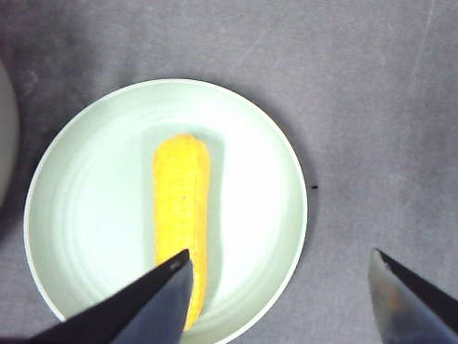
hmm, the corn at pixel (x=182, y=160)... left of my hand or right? My answer: left.
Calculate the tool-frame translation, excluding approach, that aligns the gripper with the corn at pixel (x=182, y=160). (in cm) The alignment correction needed for the corn at pixel (x=182, y=160) in gripper coordinates is 6.9 centimeters left and 2.3 centimeters down.
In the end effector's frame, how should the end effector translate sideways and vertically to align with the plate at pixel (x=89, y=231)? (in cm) Move the gripper 14.6 centimeters left and 8.1 centimeters down.
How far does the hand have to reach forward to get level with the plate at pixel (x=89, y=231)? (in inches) 6.7 inches more.
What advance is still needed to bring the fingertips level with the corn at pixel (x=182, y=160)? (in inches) 6.5 inches along the approach axis.
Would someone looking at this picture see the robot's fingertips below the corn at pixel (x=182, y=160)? Yes.
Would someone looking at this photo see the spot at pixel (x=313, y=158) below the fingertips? No.
